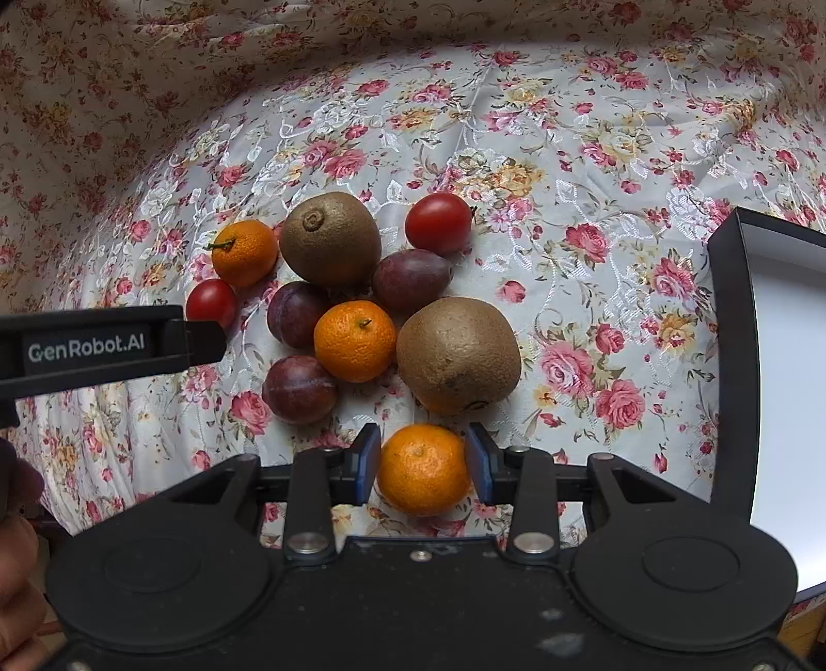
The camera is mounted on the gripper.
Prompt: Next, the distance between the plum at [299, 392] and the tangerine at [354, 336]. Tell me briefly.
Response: Somewhere around 3.9cm.

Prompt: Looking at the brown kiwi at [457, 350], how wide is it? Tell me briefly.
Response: 5.3cm

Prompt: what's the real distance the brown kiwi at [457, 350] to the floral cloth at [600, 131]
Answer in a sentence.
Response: My estimate is 19.6cm.

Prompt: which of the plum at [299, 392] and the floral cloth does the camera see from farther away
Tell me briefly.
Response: The floral cloth, by depth.

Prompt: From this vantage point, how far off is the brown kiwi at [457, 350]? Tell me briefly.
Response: Somewhere near 15.5cm.

